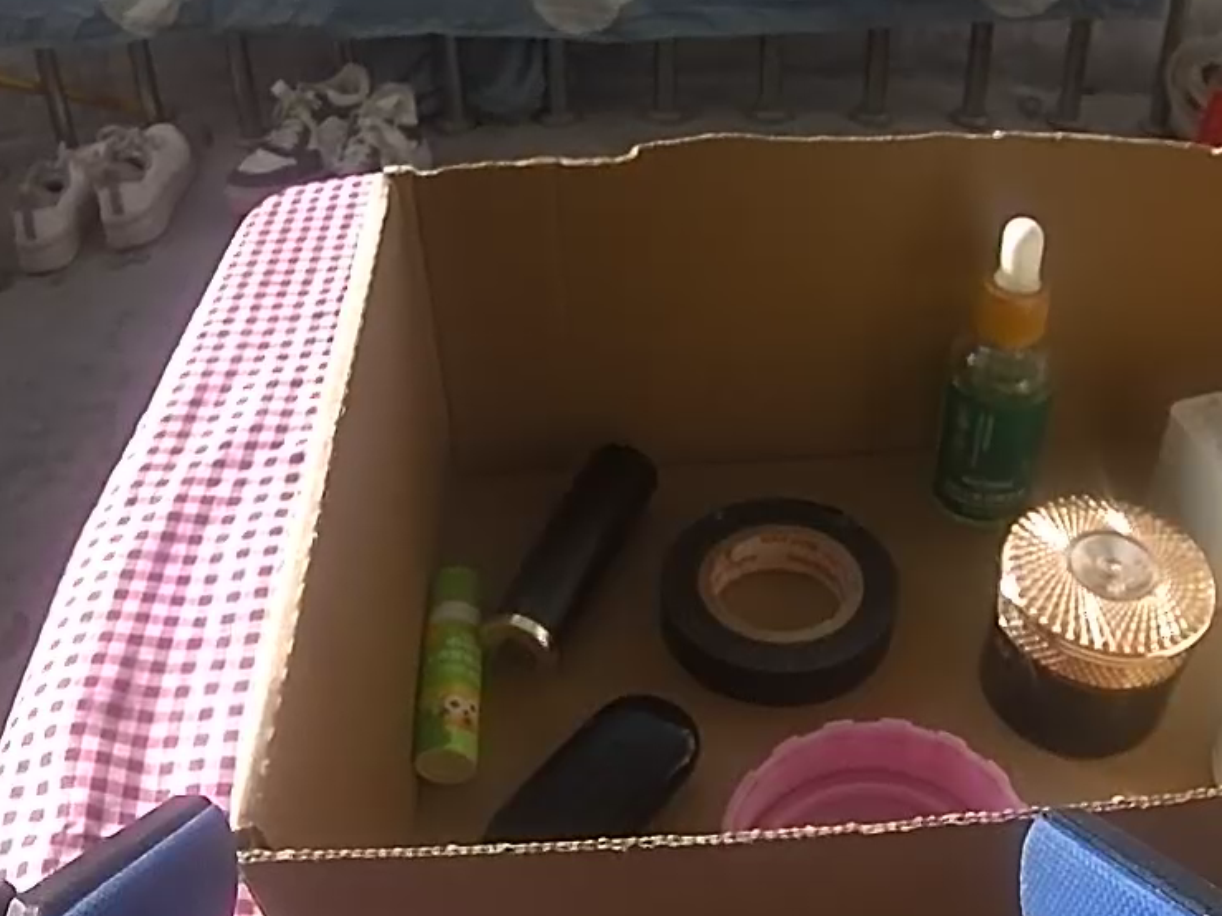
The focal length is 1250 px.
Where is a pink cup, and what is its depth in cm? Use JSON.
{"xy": [863, 777], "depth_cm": 26.7}
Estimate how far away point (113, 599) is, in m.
0.351
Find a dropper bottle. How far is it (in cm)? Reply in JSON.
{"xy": [996, 394], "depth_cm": 31.7}
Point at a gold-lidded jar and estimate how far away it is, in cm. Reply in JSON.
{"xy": [1095, 625], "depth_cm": 26.7}
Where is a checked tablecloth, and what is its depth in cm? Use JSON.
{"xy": [195, 460], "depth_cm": 39.5}
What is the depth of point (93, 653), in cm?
33.5
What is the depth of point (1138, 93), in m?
1.549
